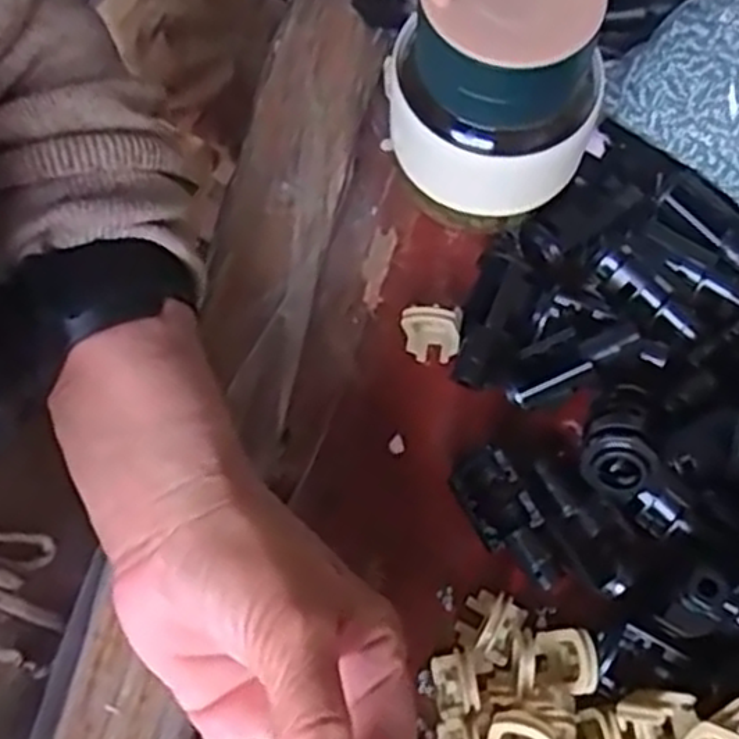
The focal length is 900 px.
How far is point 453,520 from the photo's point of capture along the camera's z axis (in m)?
0.336

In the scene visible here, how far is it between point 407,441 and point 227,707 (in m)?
0.118

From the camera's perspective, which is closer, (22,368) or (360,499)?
(22,368)

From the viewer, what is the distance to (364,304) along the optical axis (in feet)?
1.216

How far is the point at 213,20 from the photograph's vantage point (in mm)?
649

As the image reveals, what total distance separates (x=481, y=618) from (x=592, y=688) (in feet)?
0.150

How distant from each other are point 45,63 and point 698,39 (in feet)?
0.770

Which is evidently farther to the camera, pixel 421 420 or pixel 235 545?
pixel 421 420

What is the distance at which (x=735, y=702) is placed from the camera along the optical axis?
0.282m

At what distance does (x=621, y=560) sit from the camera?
1.059ft

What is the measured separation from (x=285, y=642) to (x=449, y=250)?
0.193 meters

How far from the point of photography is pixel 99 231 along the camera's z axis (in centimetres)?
28.6

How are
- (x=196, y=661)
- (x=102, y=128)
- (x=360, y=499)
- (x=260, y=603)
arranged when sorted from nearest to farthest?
(x=260, y=603) → (x=196, y=661) → (x=102, y=128) → (x=360, y=499)

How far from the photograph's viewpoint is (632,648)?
0.314 metres

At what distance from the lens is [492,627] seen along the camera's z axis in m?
0.312

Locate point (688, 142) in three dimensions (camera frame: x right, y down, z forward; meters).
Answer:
(0.126, -0.090, 0.346)

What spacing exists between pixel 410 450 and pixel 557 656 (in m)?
0.091

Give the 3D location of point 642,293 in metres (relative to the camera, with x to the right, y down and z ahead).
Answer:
(0.108, -0.030, 0.348)

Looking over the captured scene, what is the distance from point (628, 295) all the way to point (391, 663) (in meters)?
0.169

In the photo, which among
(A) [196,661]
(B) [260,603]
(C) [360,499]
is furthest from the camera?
(C) [360,499]

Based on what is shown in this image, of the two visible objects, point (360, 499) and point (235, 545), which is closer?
point (235, 545)

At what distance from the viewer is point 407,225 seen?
37.8cm

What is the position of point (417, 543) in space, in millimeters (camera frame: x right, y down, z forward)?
(18, 64, 338)
